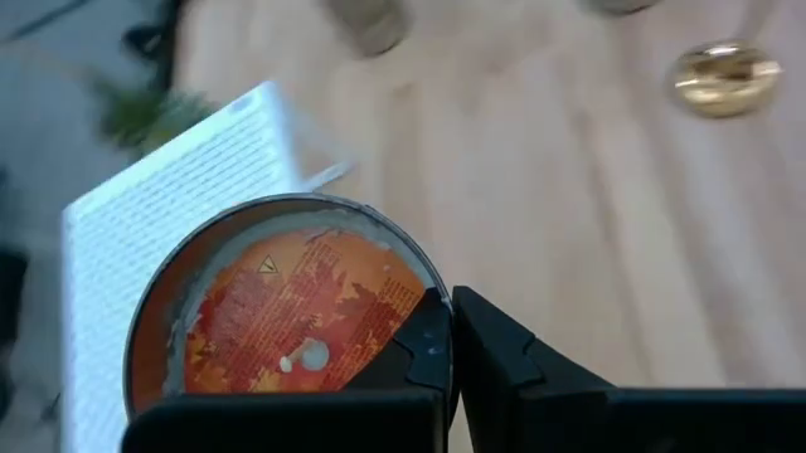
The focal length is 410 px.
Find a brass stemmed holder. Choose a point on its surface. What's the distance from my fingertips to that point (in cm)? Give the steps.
Where the fingertips would meet: pixel (444, 301), depth ≈ 11.0 cm
Brass stemmed holder: pixel (726, 73), depth ≈ 32.8 cm
Forward = object depth − fingertip depth = 32.8 − 11.0 = 21.8 cm
Right of the fingertips ≈ 25.0 cm
Down from the fingertips ≈ -14.6 cm
Straight-line distance = √(forward² + right² + down²) = √(21.8² + 25.0² + (-14.6)²) = 36.2 cm
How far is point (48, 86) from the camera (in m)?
2.359
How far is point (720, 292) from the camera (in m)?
0.290
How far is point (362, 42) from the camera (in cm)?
43.7
